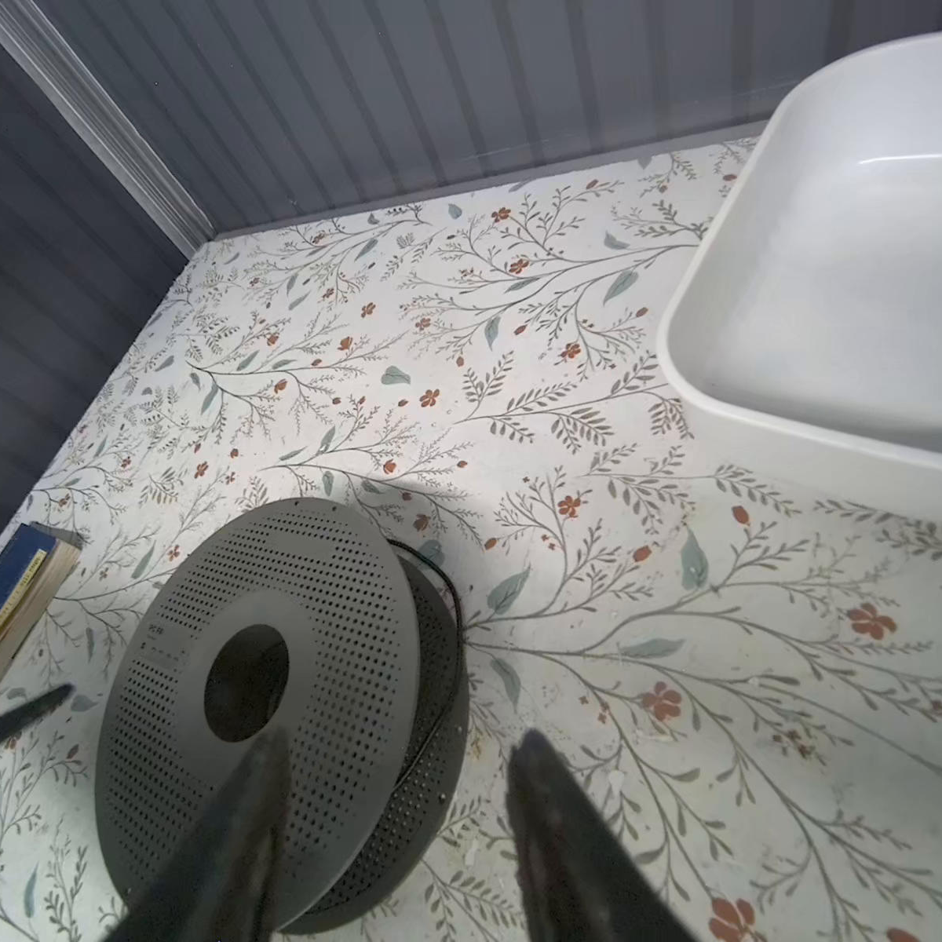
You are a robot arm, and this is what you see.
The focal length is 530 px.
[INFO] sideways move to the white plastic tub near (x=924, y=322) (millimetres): right: 270
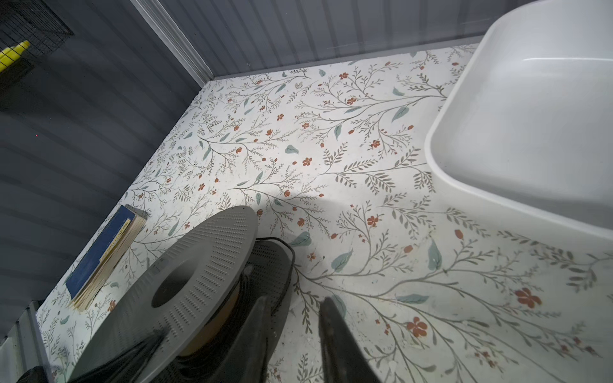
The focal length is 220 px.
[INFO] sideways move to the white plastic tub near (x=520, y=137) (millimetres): right: 250
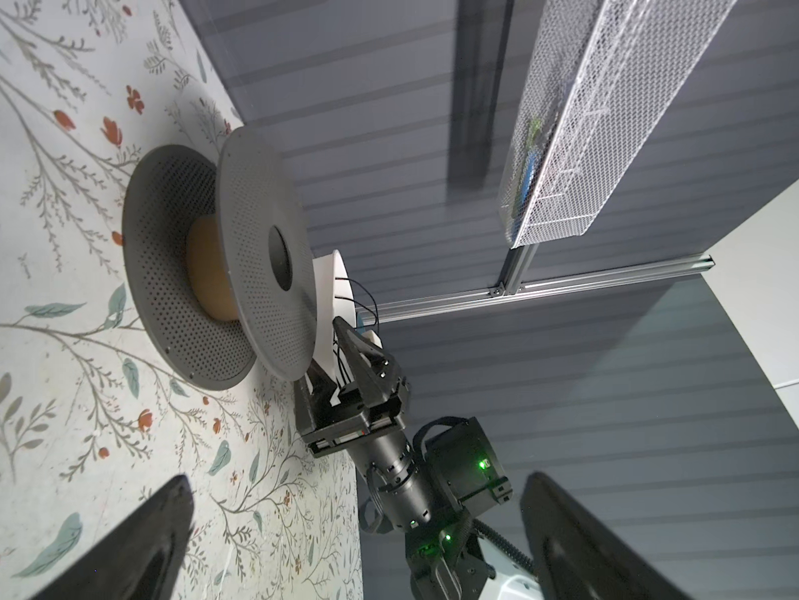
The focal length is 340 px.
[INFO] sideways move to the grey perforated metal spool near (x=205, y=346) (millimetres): left: 121
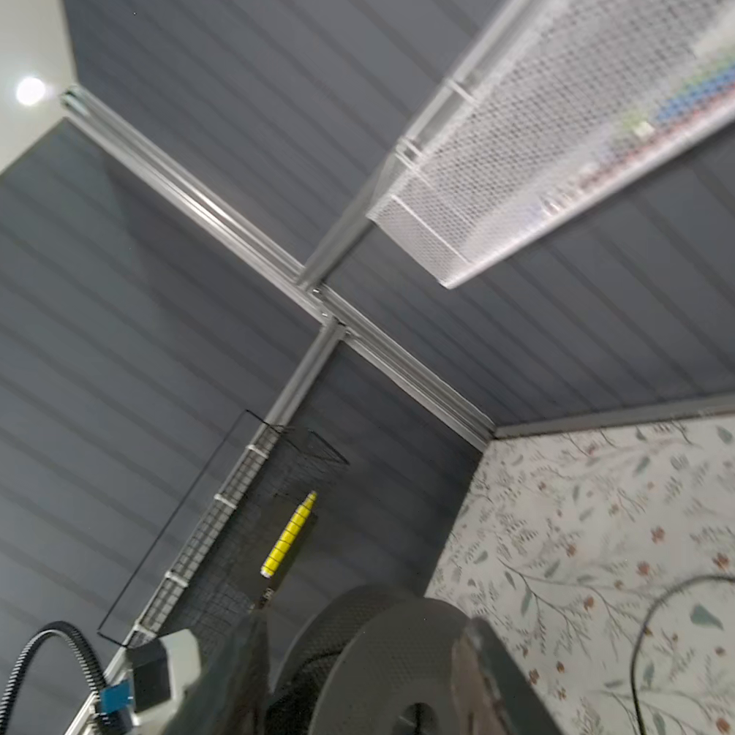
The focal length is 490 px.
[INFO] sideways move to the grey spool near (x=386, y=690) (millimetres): right: 20
